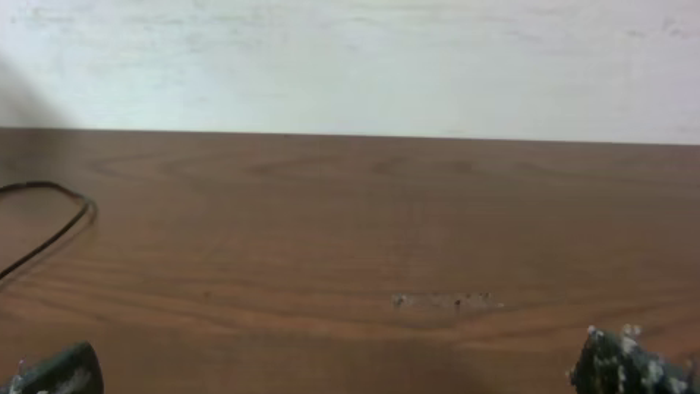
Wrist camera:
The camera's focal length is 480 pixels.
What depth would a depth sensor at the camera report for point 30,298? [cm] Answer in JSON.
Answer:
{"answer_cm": 34}
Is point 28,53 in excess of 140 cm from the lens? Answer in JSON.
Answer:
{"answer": false}
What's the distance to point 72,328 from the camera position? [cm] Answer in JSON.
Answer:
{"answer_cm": 32}
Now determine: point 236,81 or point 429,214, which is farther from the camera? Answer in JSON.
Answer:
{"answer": "point 236,81"}
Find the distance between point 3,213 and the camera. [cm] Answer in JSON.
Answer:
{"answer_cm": 44}
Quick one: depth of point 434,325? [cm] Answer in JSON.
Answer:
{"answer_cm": 33}
